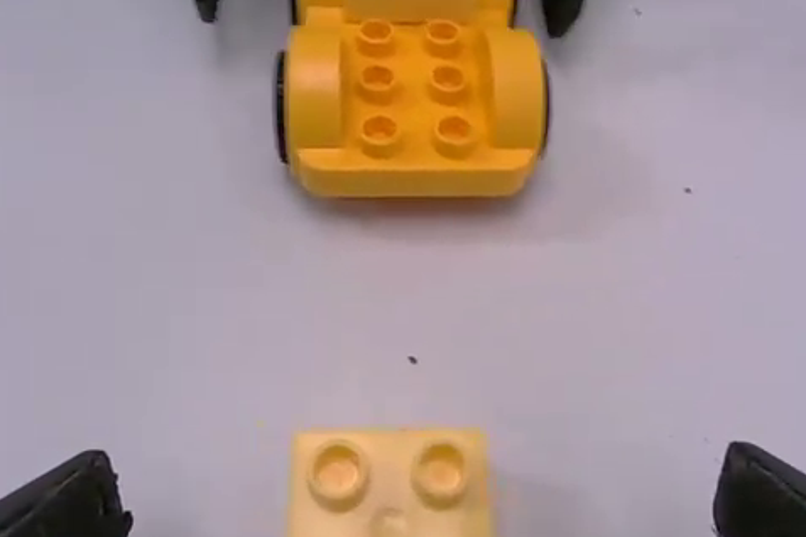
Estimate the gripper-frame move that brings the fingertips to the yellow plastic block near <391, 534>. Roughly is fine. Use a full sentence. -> For the tool tip to get to the yellow plastic block near <391, 534>, move it 0 cm to the left, 1 cm down and 0 cm back.
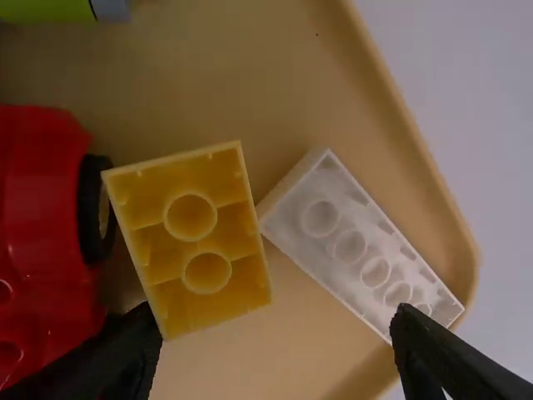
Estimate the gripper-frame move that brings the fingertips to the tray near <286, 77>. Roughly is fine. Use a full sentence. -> For the tool tip to get to the tray near <286, 77>, move it 0 cm to the right, 6 cm up and 4 cm forward.
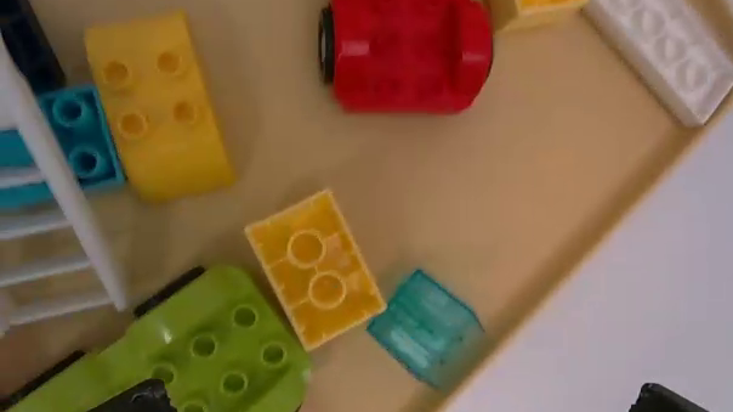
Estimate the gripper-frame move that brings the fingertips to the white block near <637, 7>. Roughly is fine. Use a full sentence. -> For the tool tip to get to the white block near <637, 7>, move it 10 cm to the right, 7 cm up and 16 cm forward.
